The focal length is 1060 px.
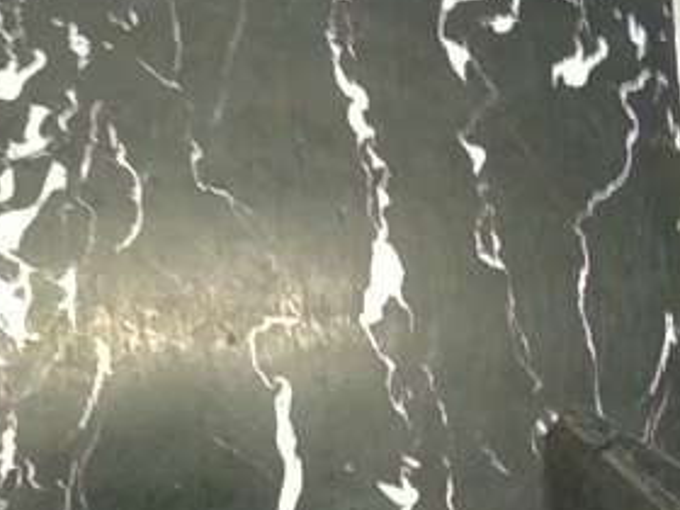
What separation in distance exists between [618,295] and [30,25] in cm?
21.5

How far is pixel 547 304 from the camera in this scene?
0.358m

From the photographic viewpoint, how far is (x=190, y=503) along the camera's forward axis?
1.085 ft

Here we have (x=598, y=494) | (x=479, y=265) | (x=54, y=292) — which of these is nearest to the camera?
(x=598, y=494)

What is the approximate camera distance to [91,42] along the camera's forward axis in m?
0.342

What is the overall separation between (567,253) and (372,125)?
0.259ft

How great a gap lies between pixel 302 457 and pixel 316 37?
13.9cm

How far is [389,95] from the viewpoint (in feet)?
1.170

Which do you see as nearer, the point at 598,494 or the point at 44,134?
the point at 598,494

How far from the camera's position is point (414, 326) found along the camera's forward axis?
1.146ft

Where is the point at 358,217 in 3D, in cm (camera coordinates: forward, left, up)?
(35.0, -0.6, 1.2)

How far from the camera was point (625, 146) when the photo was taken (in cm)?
36.9

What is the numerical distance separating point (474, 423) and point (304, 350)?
62 mm

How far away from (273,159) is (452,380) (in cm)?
9.4

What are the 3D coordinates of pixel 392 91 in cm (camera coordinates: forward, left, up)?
(35.7, -1.7, 5.5)

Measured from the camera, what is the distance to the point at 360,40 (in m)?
0.358

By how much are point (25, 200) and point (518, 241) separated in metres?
0.163

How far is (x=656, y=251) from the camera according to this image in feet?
1.202

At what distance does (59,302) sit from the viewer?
33.1 cm

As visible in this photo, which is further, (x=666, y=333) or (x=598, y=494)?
(x=666, y=333)

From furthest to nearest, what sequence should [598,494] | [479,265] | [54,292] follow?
[479,265], [54,292], [598,494]

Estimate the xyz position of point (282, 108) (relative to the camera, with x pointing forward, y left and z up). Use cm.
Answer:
(35.0, 1.9, 4.8)
